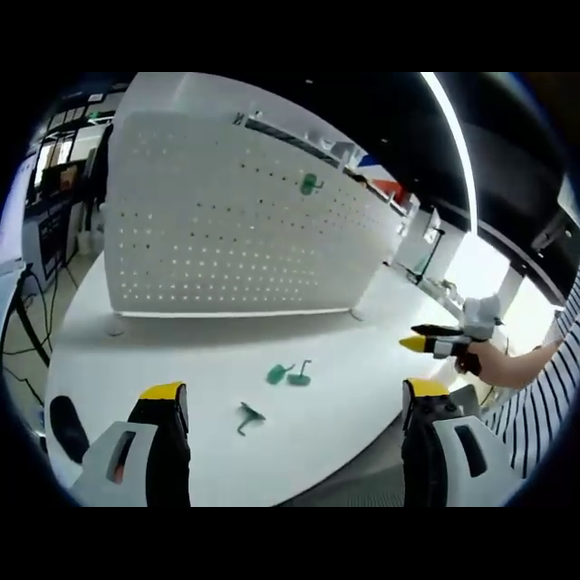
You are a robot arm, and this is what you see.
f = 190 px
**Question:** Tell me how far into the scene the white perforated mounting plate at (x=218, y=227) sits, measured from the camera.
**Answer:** 29.5 cm

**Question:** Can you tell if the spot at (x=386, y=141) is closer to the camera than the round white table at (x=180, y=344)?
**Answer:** nope

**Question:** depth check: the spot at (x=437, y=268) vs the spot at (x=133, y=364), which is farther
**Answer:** the spot at (x=437, y=268)

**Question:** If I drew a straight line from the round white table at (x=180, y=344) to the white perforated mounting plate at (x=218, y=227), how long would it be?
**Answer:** 22.0 cm

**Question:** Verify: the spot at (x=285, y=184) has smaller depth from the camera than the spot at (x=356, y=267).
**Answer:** yep

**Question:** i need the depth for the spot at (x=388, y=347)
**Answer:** 54.4 cm

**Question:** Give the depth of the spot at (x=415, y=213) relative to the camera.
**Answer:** 412.7 cm

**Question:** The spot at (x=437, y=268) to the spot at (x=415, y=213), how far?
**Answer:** 157.9 cm

